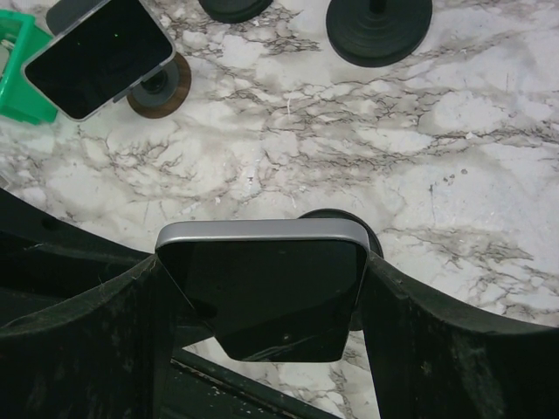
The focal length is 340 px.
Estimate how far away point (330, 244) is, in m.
0.107
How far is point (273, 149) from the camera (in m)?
0.393
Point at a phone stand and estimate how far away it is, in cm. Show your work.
Location: (371, 32)
Edges: (327, 33), (425, 33)
Size in the image = 425 - 327 = 98 px
Actual size ≈ 10.3 cm
Depth = focal length * actual size / size in the image = 340 * 10.3 / 98 = 35.7 cm
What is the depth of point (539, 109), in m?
0.329
